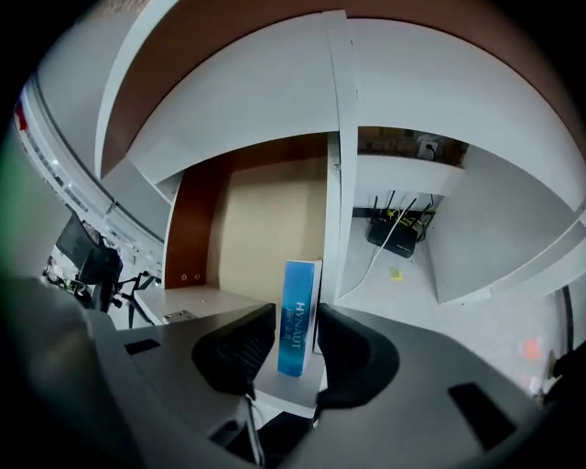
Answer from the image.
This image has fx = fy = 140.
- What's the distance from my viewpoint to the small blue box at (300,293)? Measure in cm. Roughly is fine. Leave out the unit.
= 10
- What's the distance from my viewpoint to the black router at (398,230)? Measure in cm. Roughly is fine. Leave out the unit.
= 74
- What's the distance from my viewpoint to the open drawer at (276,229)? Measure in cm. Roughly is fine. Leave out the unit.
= 29
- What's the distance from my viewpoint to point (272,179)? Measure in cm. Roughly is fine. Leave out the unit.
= 31
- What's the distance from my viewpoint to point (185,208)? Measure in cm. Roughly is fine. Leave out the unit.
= 26
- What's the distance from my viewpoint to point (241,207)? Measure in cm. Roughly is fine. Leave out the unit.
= 32
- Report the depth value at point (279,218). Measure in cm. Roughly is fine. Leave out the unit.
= 29
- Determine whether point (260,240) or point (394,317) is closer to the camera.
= point (260,240)
